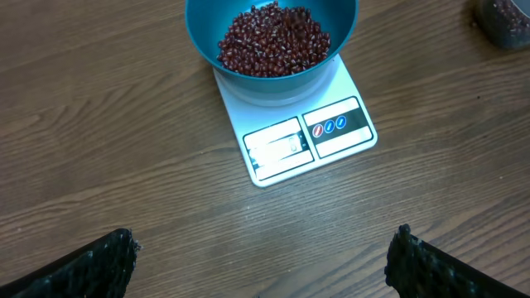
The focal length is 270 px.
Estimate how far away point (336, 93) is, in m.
0.316
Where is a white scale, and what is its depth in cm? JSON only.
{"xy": [302, 128], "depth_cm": 30.9}
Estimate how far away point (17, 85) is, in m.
0.373
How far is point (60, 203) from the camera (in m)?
0.322
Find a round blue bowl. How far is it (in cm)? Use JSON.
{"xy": [210, 13], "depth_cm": 29.6}
